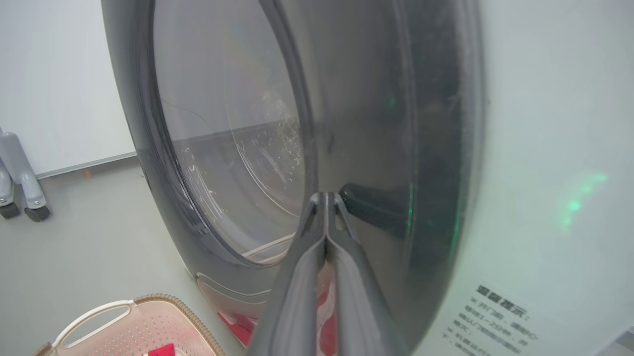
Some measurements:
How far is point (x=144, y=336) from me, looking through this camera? 435 millimetres.
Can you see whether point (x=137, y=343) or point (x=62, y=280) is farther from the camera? Point (x=62, y=280).
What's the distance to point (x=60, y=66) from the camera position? 823 millimetres.
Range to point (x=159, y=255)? 690 millimetres.
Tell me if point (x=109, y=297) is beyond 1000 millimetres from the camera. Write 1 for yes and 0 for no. 0
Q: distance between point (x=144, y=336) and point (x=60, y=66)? 1037 millimetres.
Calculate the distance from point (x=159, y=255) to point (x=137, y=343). 306 millimetres.
